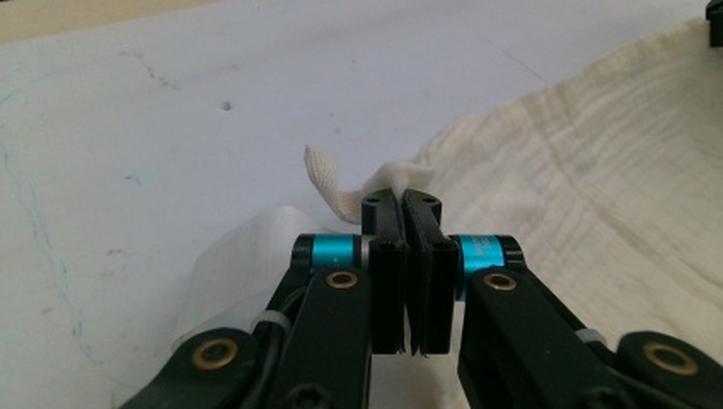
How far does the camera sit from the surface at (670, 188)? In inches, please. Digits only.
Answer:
8
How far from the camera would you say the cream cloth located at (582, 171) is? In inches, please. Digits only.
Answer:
8
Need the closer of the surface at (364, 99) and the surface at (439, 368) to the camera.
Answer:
surface at (439, 368)
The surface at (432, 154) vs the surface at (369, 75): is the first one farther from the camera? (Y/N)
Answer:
N
